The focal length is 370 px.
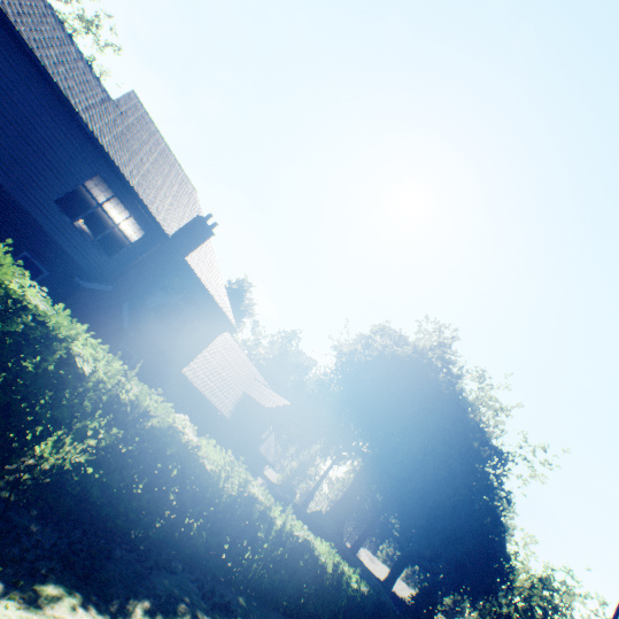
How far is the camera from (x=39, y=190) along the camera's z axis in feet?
43.4

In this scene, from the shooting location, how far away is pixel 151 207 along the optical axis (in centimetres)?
1572

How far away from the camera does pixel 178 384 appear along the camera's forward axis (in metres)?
18.6

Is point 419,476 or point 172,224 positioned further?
point 419,476

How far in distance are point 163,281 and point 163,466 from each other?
10.7 m

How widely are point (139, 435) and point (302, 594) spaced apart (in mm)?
10954

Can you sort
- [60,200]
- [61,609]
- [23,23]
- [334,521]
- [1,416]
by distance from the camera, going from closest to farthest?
[61,609] → [1,416] → [23,23] → [60,200] → [334,521]

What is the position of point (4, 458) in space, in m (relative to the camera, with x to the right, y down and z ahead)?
(-5.10, 2.51, 6.25)

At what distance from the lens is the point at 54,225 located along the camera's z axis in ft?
45.1

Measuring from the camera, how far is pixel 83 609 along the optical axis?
16.7ft

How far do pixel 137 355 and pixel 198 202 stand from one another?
9635 millimetres

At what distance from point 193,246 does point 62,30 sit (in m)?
9.09

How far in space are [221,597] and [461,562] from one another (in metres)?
53.9

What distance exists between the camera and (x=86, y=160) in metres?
13.9

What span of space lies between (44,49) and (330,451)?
4927 cm

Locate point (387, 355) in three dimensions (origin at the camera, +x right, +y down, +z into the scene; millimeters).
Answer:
(9151, 5403, 42368)

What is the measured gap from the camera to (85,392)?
6446 mm

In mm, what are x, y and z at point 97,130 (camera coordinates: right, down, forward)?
(-7824, -6598, 13961)

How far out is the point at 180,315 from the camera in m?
25.1

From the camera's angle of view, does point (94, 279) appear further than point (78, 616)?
Yes

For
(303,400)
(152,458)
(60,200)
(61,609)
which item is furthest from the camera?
(303,400)

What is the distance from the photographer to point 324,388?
201 feet

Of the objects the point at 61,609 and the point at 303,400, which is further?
the point at 303,400
